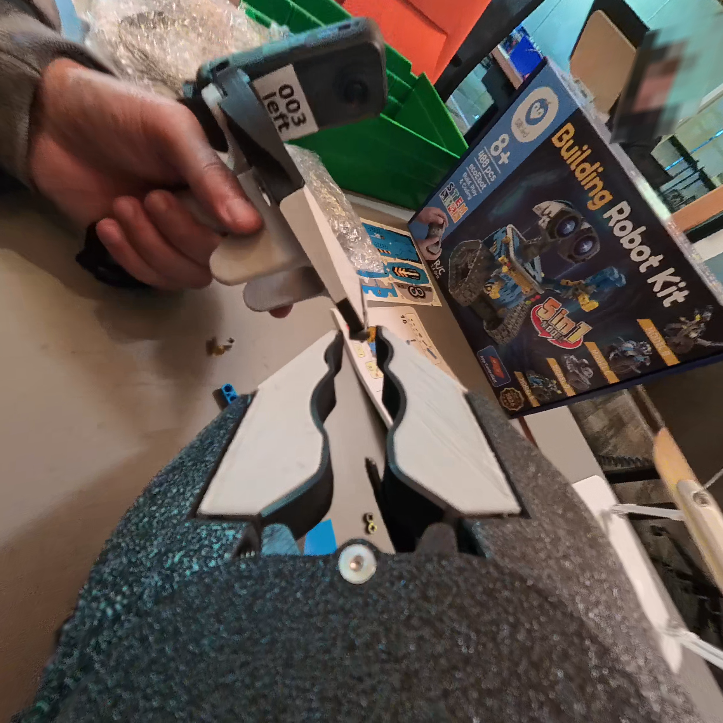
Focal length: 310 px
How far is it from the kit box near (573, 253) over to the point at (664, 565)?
264.6 cm

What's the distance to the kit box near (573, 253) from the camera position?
32.2 cm

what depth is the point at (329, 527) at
17.2 cm

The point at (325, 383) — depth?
10.1 cm

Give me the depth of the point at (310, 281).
17.3 cm

